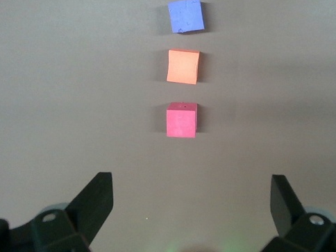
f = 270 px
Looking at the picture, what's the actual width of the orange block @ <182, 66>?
6.0 centimetres

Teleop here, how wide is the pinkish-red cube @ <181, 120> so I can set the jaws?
6.3 centimetres

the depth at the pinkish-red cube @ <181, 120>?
55.8 centimetres

